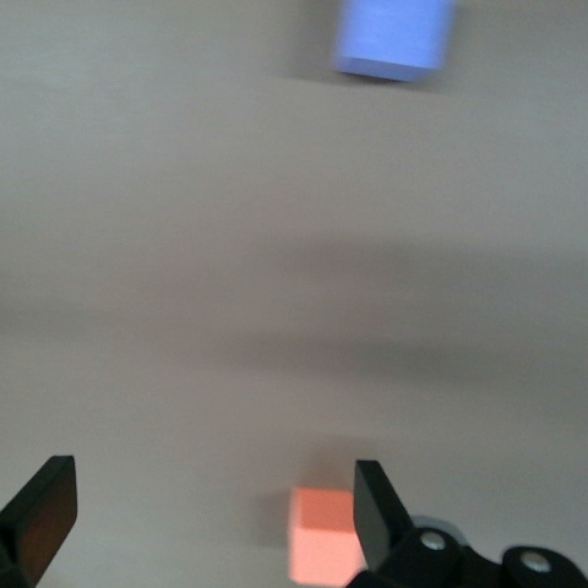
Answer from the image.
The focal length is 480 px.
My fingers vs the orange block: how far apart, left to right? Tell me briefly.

Looks like 0.083 metres to the right.

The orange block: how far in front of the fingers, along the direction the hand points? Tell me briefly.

Roughly 0.251 metres.

